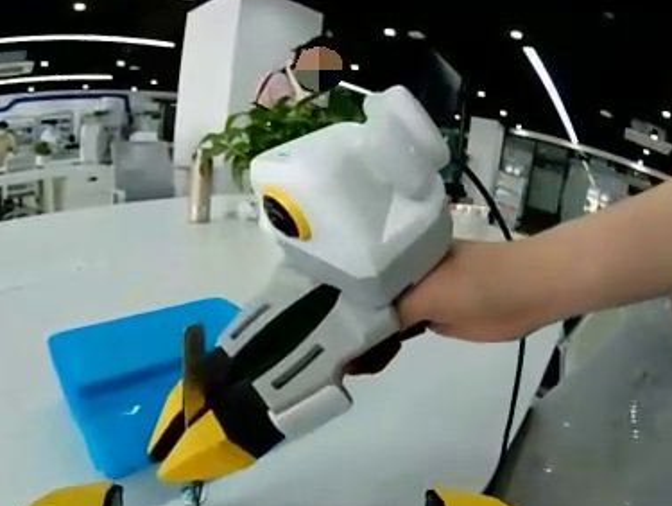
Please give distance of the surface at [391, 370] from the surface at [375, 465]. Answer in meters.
Approximately 0.137 m
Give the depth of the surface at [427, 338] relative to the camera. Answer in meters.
Approximately 0.449 m
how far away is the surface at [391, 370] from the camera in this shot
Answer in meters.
Approximately 0.367 m
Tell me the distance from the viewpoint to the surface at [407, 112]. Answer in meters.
Approximately 0.135 m
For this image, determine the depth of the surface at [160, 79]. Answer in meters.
Approximately 4.194 m
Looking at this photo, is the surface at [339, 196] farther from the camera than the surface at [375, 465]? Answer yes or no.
No
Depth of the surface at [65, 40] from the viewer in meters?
Approximately 3.180 m
